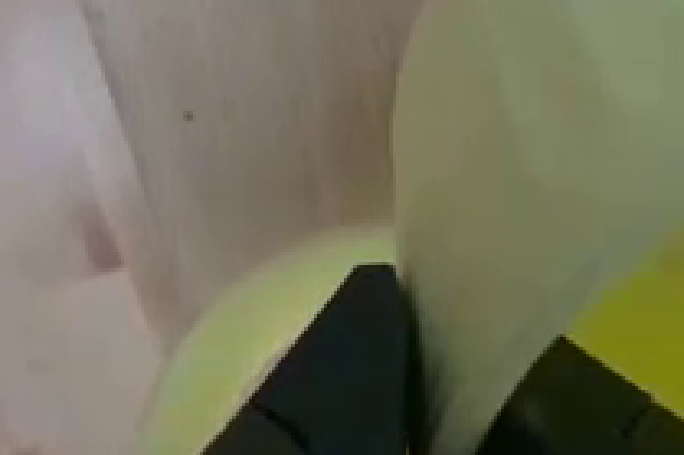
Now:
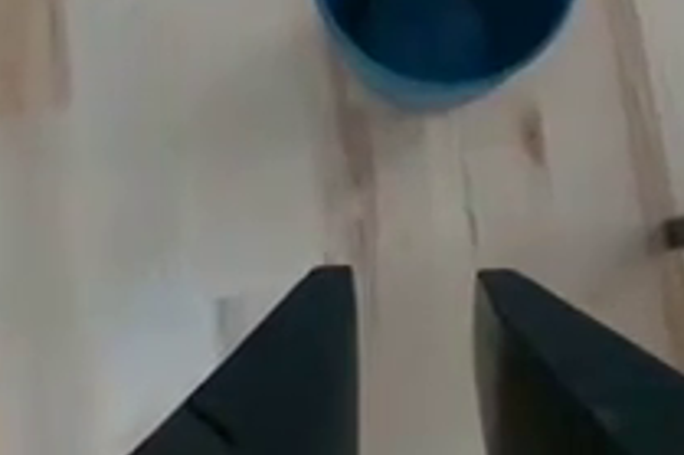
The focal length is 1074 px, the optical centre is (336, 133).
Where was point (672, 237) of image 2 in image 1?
out of view
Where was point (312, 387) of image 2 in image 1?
on the gripper
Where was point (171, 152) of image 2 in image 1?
out of view
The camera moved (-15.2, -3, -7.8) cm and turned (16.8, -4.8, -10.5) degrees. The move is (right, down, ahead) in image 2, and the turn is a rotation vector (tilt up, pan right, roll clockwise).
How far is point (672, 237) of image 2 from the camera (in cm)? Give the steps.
In image 1: out of view, so can't triangulate
Estimated depth ≈ 39.3 cm
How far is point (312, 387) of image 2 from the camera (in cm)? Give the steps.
In image 1: it moves with the camera, so can't triangulate
Estimated depth ≈ 7.7 cm
